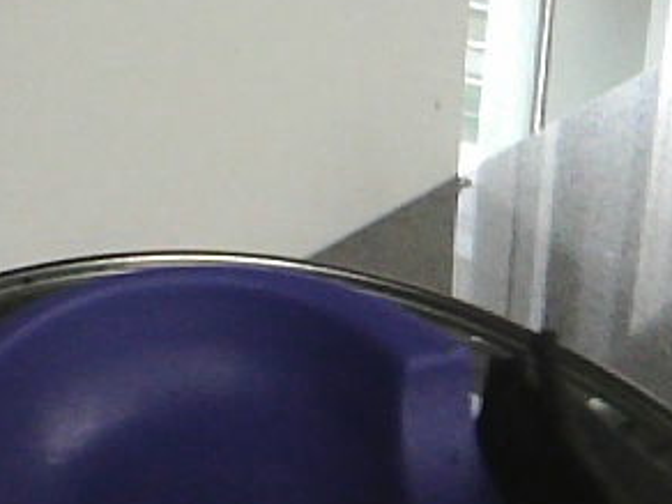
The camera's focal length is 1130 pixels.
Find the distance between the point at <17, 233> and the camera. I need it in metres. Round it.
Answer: About 0.54 meters.
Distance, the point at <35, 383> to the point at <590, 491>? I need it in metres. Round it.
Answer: Roughly 0.05 meters in a straight line.
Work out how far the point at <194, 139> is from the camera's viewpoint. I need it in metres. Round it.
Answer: 0.62 meters from the camera.
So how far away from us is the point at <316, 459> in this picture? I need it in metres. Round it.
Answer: Roughly 0.11 meters from the viewpoint.
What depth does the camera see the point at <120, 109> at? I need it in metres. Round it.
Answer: 0.57 meters.
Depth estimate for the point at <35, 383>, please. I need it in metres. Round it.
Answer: The depth is 0.11 meters.
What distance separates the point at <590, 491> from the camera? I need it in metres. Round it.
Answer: The point at <590, 491> sits about 0.09 meters away.
